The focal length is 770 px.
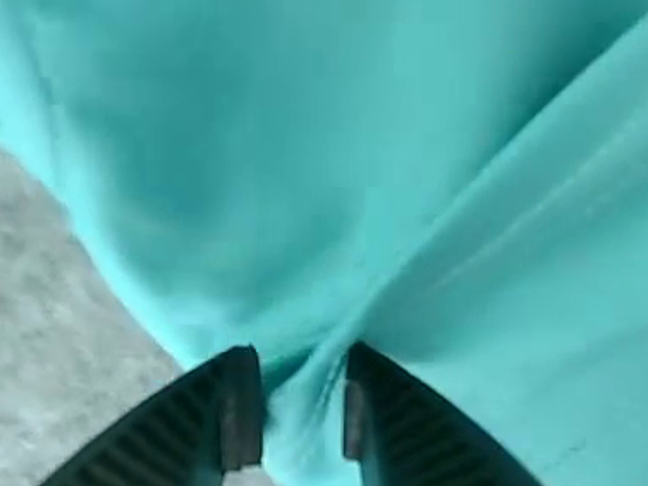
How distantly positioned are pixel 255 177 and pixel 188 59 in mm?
23

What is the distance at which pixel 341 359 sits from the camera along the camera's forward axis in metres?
0.141

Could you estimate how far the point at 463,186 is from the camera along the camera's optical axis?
13.6 centimetres

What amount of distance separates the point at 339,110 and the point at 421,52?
17 mm

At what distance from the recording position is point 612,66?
0.412ft

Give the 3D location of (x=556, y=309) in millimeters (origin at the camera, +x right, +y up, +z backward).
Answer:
(42, -12, -142)

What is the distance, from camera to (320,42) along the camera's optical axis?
129 millimetres

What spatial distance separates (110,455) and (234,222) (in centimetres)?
5.1

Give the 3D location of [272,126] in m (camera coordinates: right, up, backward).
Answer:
(-0.009, 0.020, -0.134)

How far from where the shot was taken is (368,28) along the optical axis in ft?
0.419

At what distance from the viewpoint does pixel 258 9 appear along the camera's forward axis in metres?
0.126

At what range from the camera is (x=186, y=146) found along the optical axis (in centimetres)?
13.3

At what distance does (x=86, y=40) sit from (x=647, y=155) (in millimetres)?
94

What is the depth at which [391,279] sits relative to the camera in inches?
5.47

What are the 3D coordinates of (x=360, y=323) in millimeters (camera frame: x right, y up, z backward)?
(7, -15, -141)

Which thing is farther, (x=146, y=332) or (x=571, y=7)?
(x=146, y=332)

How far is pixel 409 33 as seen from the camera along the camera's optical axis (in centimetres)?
12.8

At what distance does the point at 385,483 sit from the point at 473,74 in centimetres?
6.8

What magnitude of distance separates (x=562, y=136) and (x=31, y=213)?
0.310ft
